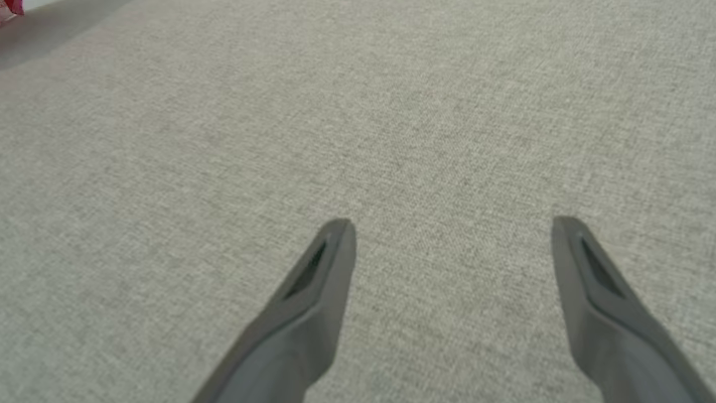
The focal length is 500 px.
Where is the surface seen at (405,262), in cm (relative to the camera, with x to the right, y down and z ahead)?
(1.4, 1.7, 14.1)

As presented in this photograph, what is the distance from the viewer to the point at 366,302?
0.136 m

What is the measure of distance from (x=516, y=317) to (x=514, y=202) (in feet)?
0.128

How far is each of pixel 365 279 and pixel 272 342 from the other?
63 mm

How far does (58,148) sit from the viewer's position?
0.245m

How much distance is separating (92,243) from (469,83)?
0.497 ft

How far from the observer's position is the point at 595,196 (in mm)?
138

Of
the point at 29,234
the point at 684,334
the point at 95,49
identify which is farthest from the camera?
the point at 95,49

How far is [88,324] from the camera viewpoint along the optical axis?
16.3 cm

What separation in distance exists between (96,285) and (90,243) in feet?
0.075

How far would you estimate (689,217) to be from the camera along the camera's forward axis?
124 millimetres

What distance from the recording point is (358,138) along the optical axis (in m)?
0.188

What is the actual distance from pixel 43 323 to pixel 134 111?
0.116m

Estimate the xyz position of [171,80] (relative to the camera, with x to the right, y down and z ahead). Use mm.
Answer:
(-93, -61, 267)

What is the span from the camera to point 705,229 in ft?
0.395

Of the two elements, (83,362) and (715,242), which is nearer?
(715,242)

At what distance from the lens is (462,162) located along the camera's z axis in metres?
0.163

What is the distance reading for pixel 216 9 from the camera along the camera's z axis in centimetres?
32.9

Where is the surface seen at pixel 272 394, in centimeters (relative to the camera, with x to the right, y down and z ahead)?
(-1.2, 2.7, 7.3)

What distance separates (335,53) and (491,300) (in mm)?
160

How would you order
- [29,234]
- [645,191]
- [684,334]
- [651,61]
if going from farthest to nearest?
[29,234] → [651,61] → [645,191] → [684,334]

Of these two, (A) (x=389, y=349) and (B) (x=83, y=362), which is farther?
(B) (x=83, y=362)

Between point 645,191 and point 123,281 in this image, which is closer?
point 645,191
